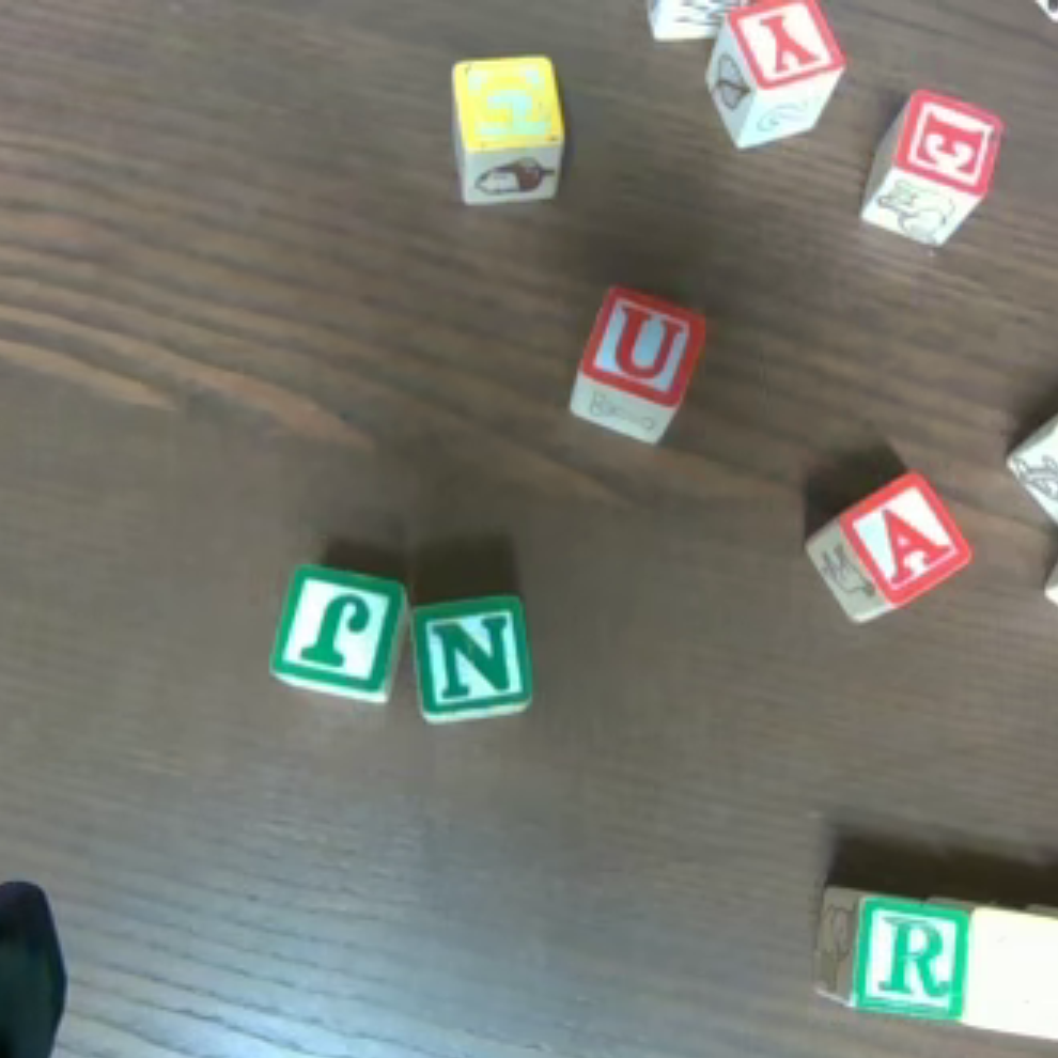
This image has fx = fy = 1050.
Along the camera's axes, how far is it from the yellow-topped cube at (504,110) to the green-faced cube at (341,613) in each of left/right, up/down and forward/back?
41 mm to the left, 147 mm down, 33 mm back
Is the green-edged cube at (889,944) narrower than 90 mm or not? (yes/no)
yes
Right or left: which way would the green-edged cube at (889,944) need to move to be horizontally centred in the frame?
left
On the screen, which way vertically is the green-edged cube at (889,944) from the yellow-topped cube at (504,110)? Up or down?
down
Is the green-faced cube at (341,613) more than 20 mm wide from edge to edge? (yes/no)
yes
